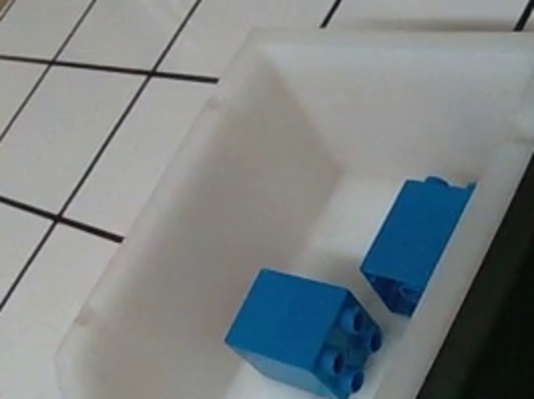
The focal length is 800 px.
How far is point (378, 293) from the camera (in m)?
0.28
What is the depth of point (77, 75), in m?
0.49
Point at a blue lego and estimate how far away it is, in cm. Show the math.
Pixel: (304, 329)
Endpoints: (244, 303), (365, 361)
Apparent span = sqrt((365 - 244)^2 + (361 - 303)^2) = 134 px
Real span: about 4.8 cm
Depth = focal length * real span / apparent span = 800 * 4.8 / 134 = 28.7 cm
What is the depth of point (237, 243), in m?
0.30
